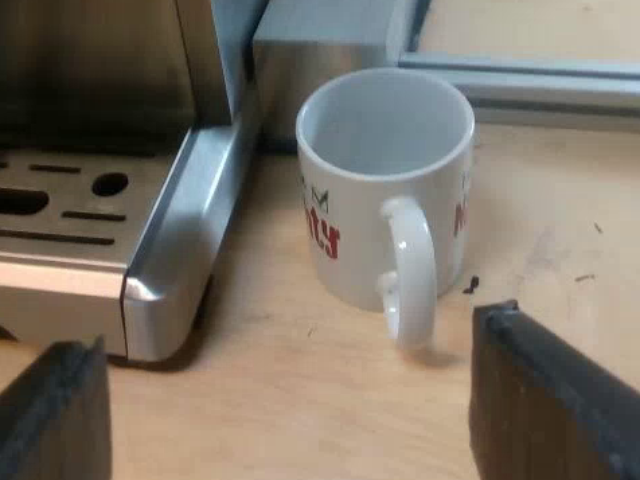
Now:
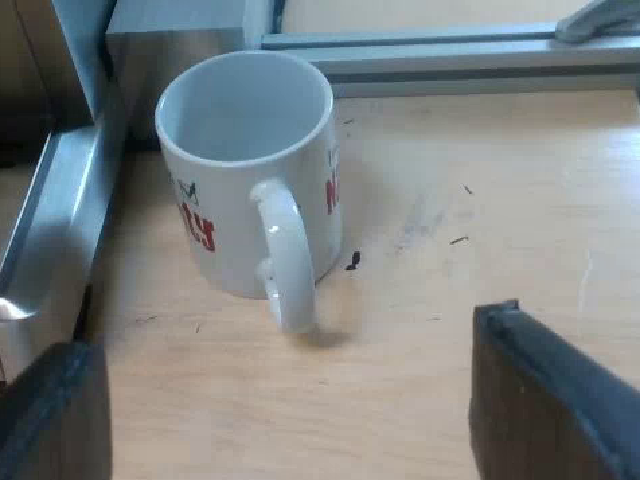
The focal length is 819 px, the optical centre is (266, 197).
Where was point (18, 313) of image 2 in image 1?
[148, 295]
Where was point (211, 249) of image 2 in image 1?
[333, 257]
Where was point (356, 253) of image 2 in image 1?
[475, 278]
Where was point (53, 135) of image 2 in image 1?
[192, 130]
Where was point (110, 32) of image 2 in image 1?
[257, 38]
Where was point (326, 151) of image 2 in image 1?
[460, 174]
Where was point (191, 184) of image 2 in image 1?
[324, 192]
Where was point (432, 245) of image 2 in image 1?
[556, 280]
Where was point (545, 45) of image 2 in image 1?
out of view
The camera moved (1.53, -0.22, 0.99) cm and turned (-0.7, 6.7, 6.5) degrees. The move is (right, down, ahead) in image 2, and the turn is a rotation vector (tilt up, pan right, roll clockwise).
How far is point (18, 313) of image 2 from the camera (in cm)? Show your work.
Same point in image 1: (148, 295)
Lens distortion: small
Without the rotation = (148, 295) rotated by (0.7, -6.7, -6.5) degrees = (60, 306)
Disparity in x = 60 - 18 = 42 px
Pixels from centre = 60 - 266 = -206 px
Depth = (focal length · move right - pixels from centre · move ahead) / disparity = (819 · 1.53 - (-206) · 0.99) / 42 = (1253.07 - (-203.94)) / 42 = 1457.01 / 42 = 34.7 cm
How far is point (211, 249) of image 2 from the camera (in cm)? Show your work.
Same point in image 1: (333, 257)
Lens distortion: small
Without the rotation = (333, 257) rotated by (0.7, -6.7, -6.5) degrees = (243, 244)
Disparity in x = 243 - 211 = 32 px
Pixels from centre = 243 - 266 = -23 px
Depth = (focal length · move right - pixels from centre · move ahead) / disparity = (819 · 1.53 - (-23) · 0.99) / 32 = (1253.07 - (-22.77)) / 32 = 1275.84 / 32 = 39.9 cm
